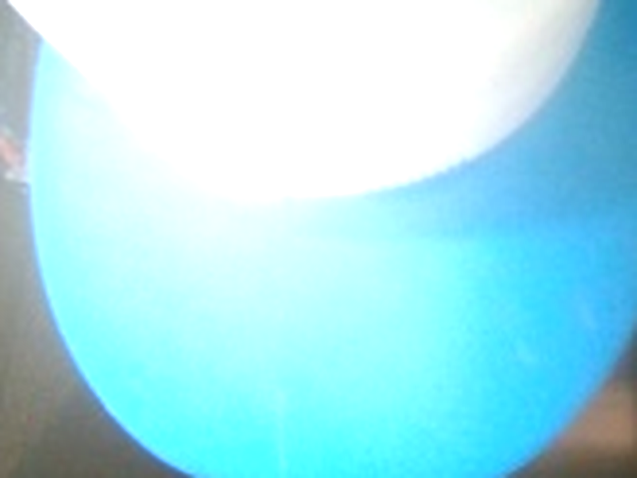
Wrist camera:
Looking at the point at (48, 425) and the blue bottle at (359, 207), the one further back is the point at (48, 425).
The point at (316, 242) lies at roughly 7.1 cm from the camera.
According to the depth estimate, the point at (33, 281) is 9.0 cm from the camera.
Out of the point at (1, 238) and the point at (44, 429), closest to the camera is the point at (1, 238).
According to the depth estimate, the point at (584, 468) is 20.7 cm from the camera.
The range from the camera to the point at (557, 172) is 6.8 cm.
